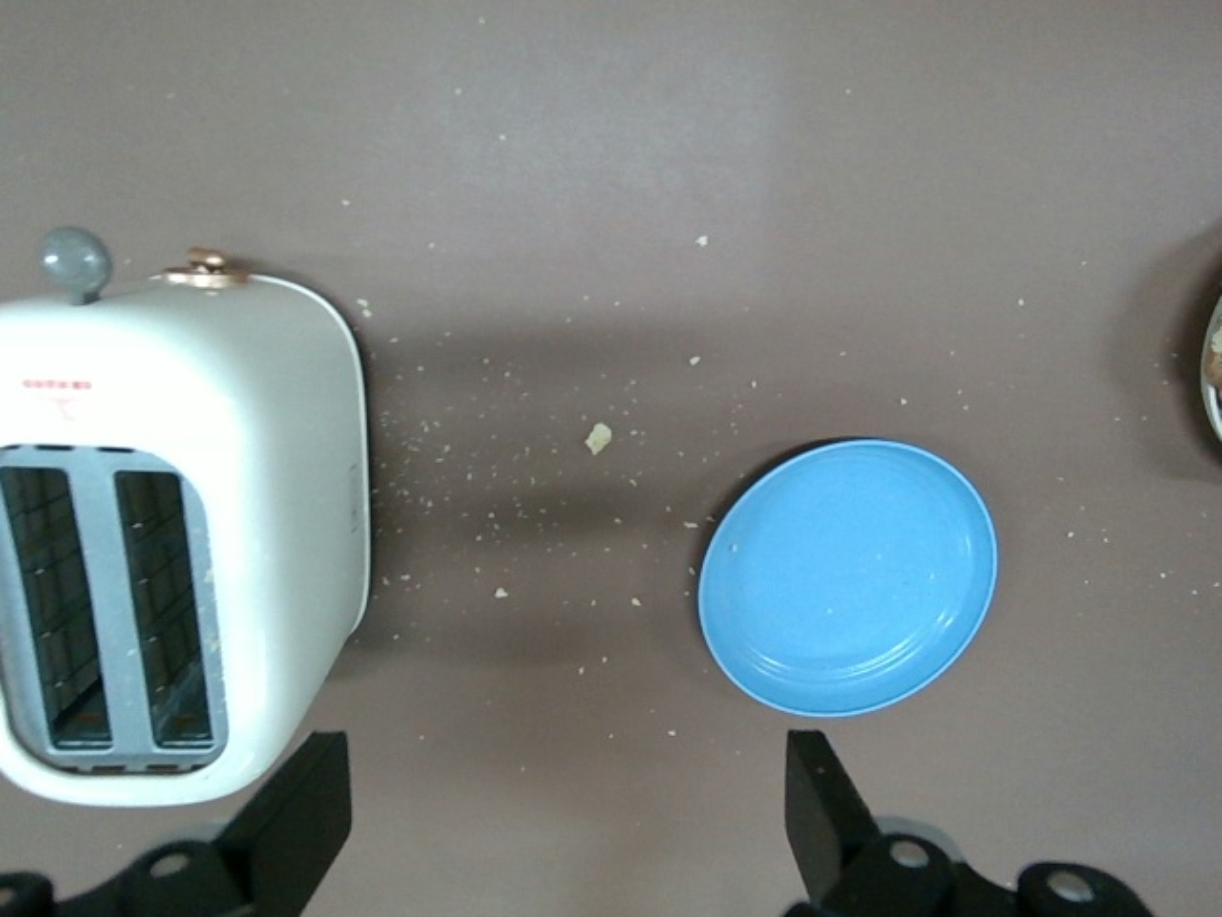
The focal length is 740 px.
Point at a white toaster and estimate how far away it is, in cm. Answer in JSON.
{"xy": [174, 554], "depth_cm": 32.7}
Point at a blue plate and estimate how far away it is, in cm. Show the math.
Location: (852, 574)
Edge pixels: (697, 578), (997, 578)
Size in pixels = 997 - 697 = 300 px
Actual size ≈ 20.1 cm
Distance from the camera = focal length · actual size / size in pixels = 740 · 20.1 / 300 = 49.6 cm
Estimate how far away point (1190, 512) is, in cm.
50.7
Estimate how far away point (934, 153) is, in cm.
42.3
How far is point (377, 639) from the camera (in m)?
0.49
